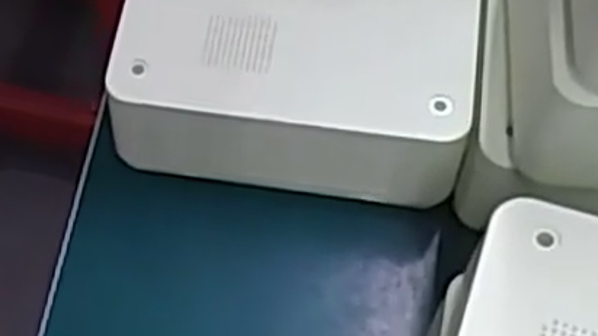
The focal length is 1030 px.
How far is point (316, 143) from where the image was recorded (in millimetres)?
395

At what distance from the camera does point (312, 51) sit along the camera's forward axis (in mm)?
403

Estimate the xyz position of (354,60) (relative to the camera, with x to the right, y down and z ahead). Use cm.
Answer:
(2.1, -4.1, 40.1)

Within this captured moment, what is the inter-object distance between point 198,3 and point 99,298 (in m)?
0.125

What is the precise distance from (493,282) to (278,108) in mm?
117

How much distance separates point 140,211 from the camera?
1.423 feet

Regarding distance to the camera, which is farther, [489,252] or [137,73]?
[137,73]

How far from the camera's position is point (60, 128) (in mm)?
1144

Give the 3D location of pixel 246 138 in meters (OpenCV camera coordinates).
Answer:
(-0.020, -0.011, 0.399)

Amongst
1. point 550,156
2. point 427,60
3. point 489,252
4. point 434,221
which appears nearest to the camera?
point 489,252

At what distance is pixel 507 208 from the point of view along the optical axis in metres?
0.314

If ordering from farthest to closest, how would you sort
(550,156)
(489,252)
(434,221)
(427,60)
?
(434,221) > (427,60) > (550,156) > (489,252)

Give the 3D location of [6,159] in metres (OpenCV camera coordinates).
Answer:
(-0.350, -0.011, 1.211)

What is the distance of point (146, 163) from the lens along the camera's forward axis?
43.5 centimetres

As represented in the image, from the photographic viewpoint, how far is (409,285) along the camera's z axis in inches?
16.79

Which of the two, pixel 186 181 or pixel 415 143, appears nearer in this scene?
pixel 415 143

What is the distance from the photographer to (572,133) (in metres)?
0.347

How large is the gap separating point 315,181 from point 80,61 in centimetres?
103.7

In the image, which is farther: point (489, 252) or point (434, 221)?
point (434, 221)

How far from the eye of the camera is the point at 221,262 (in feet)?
1.416

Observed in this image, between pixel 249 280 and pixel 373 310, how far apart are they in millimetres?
52

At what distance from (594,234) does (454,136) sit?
0.087 m

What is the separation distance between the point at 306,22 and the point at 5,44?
44.08 inches
